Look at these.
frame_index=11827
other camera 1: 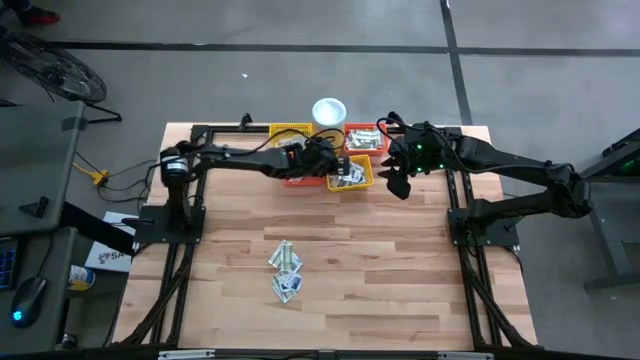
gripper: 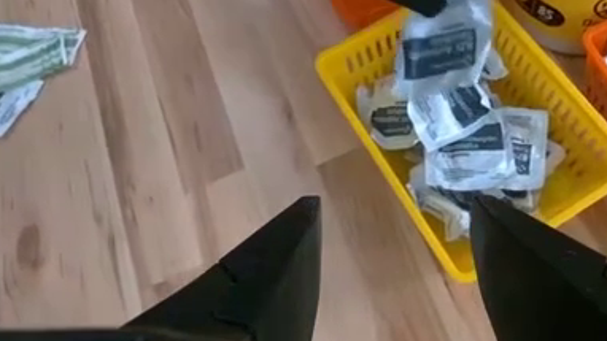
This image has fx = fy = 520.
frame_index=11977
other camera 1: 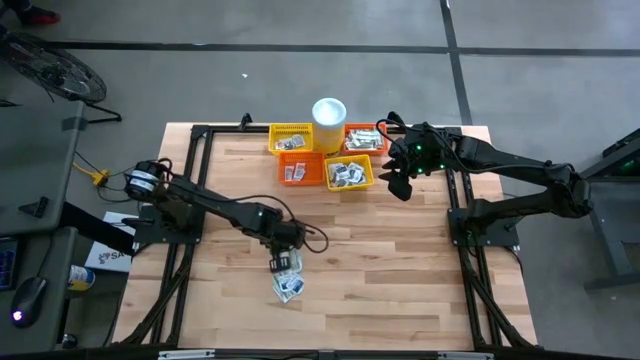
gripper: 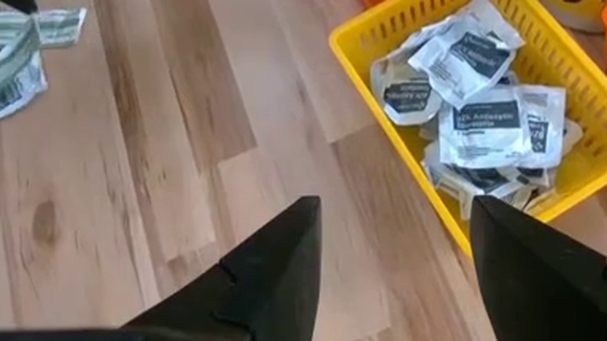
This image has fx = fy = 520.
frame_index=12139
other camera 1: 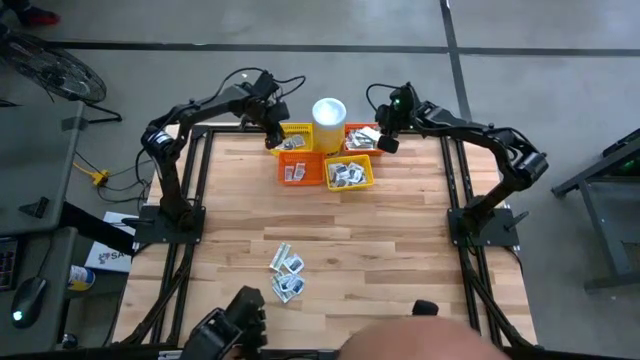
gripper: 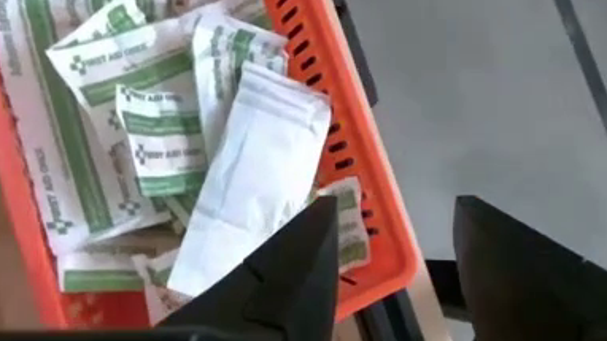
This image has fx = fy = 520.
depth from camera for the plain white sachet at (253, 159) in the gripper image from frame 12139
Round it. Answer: Close to 17 centimetres.
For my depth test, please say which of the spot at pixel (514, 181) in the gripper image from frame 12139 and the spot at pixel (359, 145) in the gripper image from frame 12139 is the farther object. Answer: The spot at pixel (514, 181) in the gripper image from frame 12139.
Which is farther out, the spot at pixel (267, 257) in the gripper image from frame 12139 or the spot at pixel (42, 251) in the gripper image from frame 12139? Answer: The spot at pixel (42, 251) in the gripper image from frame 12139 is more distant.
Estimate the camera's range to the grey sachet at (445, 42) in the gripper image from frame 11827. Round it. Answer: Depth: 23 centimetres.
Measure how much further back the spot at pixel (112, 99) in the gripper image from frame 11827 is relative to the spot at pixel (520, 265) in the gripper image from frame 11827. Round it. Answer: Depth difference is 31 centimetres.
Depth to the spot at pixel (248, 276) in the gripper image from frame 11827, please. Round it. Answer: 7 centimetres, roughly.
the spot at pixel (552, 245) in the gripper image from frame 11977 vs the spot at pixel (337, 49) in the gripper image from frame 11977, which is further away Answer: The spot at pixel (337, 49) in the gripper image from frame 11977 is further away.
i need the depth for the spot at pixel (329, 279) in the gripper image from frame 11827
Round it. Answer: I'd say 32 centimetres.
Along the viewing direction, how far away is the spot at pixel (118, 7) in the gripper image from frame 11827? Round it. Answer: Roughly 42 centimetres.
